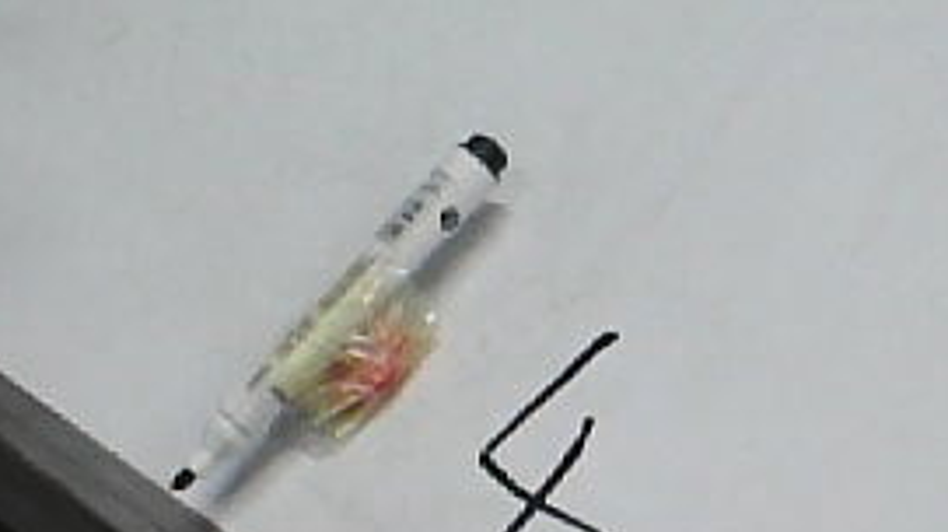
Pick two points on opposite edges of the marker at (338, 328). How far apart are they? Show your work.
Physical span ≈ 12.6 cm
Opposite edges: (205, 479), (500, 147)
Apparent span = √((500 − 205)² + (479 − 147)²) = 444 px
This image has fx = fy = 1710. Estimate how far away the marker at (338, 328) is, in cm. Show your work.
Depth = focal length × physical span / apparent span = 1710 × 12.6 / 444 = 48.5 cm
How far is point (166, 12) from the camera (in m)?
0.62
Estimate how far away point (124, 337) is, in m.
0.55
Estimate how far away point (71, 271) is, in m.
0.58
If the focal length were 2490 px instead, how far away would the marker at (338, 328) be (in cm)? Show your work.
Depth = focal length × physical span / apparent span = 2490 × 12.6 / 444 = 70.7 cm
